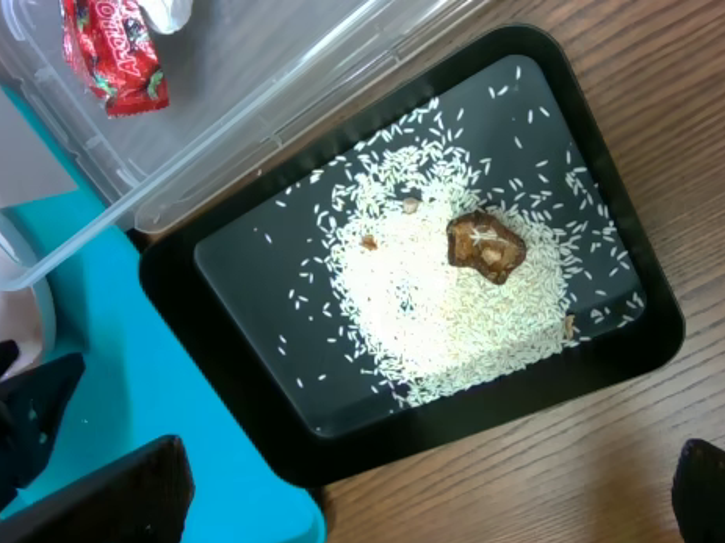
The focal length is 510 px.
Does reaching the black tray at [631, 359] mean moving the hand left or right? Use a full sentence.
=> The side of the gripper that the black tray is on is the right.
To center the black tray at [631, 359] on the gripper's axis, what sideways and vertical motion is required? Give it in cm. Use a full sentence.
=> It's 11.3 cm to the right and 8.8 cm down in the gripper's frame.
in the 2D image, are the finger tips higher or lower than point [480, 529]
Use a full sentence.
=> The finger tips are higher in the 2D image.
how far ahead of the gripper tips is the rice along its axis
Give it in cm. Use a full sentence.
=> Along the tool axis, the rice sits beyond the tool tip by 20.9 cm.
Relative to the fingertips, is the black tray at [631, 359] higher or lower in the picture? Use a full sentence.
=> In the picture, the black tray at [631, 359] appears higher than the fingertips.
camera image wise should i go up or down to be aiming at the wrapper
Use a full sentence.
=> In this camera frame, the fingers aim at the wrapper once they move up.
